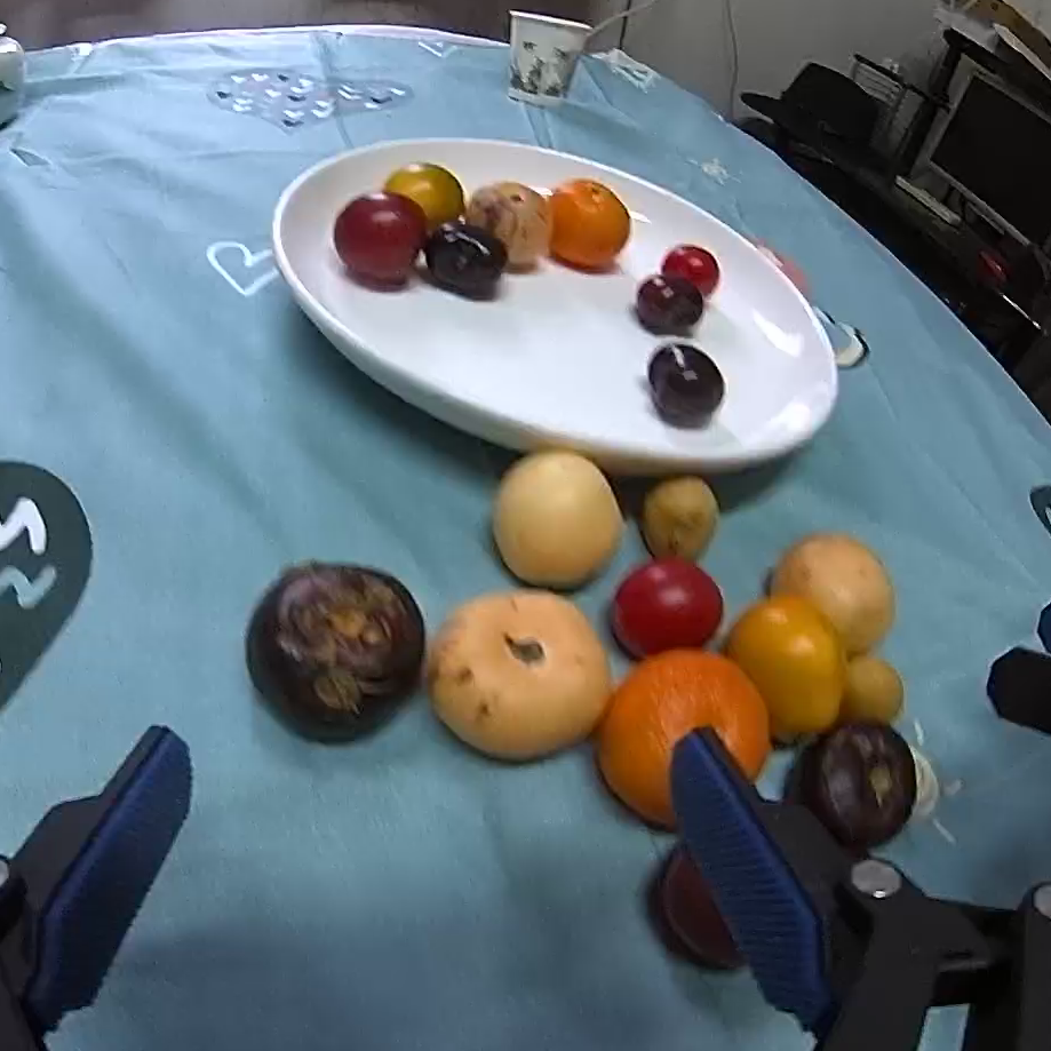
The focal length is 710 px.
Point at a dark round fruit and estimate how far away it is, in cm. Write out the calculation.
Position in the image: (335, 645)
Edge pixels: (328, 741), (341, 565)
Span in the image = sqrt((341 - 328)^2 + (741 - 565)^2) = 176 px
True span ≈ 4.4 cm
Depth = focal length * true span / span in the image = 710 * 4.4 / 176 = 17.8 cm
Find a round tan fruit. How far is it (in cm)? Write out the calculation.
Position in the image: (519, 676)
Edge pixels: (430, 697), (605, 653)
Span in the image = sqrt((605 - 430)^2 + (697 - 653)^2) = 180 px
True span ≈ 4.5 cm
Depth = focal length * true span / span in the image = 710 * 4.5 / 180 = 17.8 cm
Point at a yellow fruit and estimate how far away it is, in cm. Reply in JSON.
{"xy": [780, 639], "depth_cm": 17.4}
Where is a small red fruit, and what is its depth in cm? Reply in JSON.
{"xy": [666, 604], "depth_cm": 18.6}
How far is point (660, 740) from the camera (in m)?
0.153
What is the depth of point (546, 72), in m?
0.507
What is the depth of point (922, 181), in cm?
119.2
